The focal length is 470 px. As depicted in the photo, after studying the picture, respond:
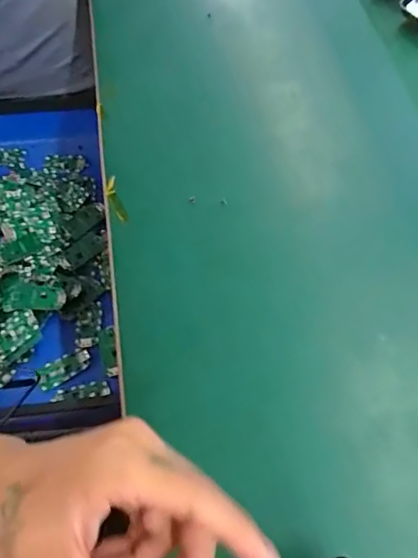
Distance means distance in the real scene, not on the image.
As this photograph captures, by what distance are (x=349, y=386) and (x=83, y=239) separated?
42.5cm

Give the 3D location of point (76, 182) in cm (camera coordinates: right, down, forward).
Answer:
(-19.7, -14.4, 69.5)

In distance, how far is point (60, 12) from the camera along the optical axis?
2.001ft

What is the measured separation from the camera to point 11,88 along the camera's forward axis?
68.9 centimetres

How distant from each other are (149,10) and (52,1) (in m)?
0.180

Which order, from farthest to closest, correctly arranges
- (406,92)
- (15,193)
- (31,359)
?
(15,193), (31,359), (406,92)

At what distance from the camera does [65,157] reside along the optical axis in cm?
71.4

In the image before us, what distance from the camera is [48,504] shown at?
0.680 ft

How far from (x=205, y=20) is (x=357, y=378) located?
0.397 metres

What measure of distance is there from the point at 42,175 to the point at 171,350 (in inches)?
17.09

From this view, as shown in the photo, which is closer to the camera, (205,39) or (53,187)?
(205,39)

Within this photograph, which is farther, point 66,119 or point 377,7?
point 66,119

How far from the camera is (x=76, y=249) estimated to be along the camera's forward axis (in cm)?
63.7

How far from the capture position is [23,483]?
8.56 inches

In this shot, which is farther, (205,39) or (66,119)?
(66,119)

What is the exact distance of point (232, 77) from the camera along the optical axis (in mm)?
450

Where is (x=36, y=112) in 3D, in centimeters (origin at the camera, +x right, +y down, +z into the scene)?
(-25.2, -24.3, 68.0)

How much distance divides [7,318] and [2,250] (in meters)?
0.101

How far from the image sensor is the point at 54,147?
28.76 inches

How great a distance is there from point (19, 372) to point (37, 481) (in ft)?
1.246

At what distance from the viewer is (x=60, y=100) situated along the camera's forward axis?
2.193ft

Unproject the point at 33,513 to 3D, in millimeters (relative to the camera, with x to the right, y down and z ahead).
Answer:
(-75, 99, 209)

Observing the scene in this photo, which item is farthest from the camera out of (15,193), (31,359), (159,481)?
(15,193)
